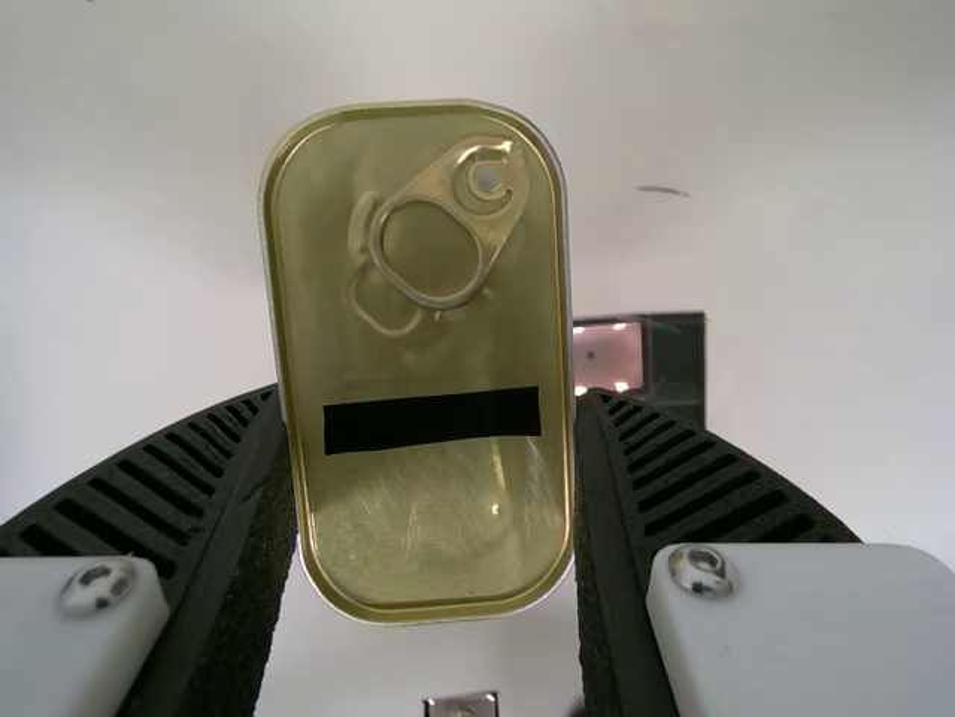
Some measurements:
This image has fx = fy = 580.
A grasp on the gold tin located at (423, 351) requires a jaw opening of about 5.7 cm.
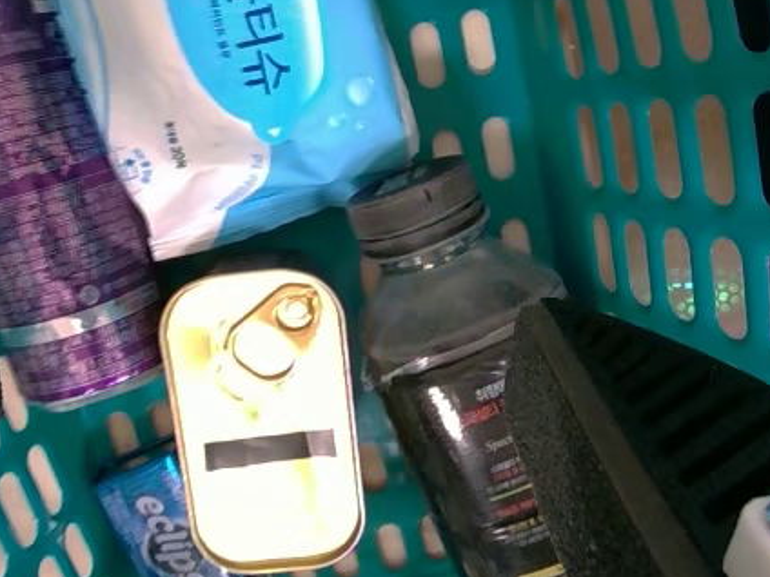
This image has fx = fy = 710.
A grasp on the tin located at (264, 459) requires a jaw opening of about 5.7 cm.
